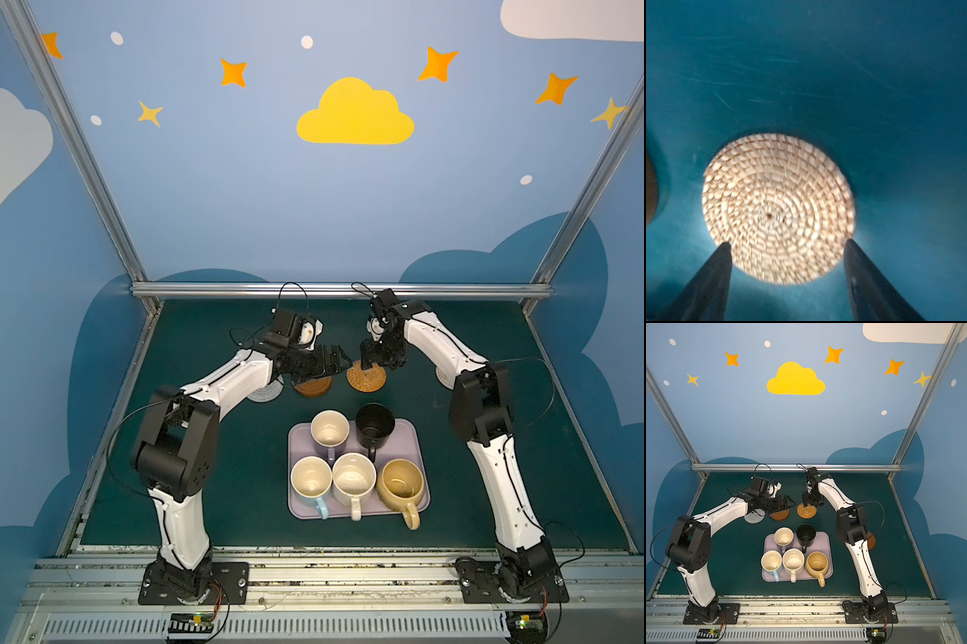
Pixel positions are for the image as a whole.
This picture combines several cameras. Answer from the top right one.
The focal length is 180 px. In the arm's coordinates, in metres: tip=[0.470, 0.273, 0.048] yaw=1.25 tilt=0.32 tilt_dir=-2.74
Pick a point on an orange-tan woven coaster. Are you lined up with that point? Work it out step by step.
Orange-tan woven coaster: pixel (778, 208)
Where the gripper would land: (789, 218)
Offset right in the picture ≈ -0.007 m
Offset up in the picture ≈ 0.006 m
Picture right, in the arm's axes = (cos(yaw), sin(yaw)) = (cos(1.25), sin(1.25)) = (0.315, 0.949)
Picture up, in the arm's axes = (-sin(yaw), cos(yaw)) = (-0.949, 0.315)
Move = offset right × picture right + offset up × picture up = -0.007 × (0.315, 0.949) + 0.006 × (-0.949, 0.315) = (-0.008, -0.005) m
Goal = tip + move = (0.470, 0.273) + (-0.008, -0.005) = (0.462, 0.268) m
Length of the move = √((-0.008)² + (-0.005)²) = 0.009 m
Lined up (within 0.02 m)? 0.009 < 0.02, so yes
